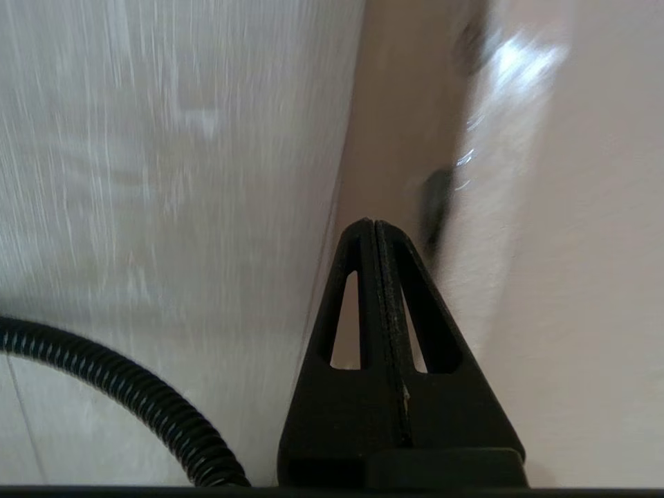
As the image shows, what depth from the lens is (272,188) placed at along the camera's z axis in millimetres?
265

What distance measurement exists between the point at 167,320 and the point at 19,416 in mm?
141

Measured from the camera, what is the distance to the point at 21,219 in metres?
0.244

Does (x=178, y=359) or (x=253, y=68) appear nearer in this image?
(x=253, y=68)

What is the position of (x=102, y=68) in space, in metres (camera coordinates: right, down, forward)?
(-0.111, -0.087, 0.216)

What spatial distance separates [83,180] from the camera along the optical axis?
0.791 ft

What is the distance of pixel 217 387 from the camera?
339 millimetres

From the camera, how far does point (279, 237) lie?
28.3 cm

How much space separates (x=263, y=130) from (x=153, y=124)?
5.6cm

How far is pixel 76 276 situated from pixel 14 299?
0.129 feet

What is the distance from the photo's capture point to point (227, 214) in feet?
0.879

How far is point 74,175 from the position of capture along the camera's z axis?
0.784 ft

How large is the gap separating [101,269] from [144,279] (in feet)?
0.082

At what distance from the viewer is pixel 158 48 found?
21.7 cm

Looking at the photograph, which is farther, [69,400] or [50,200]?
[69,400]

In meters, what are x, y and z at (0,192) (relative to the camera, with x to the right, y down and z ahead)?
(-0.174, -0.030, 0.235)
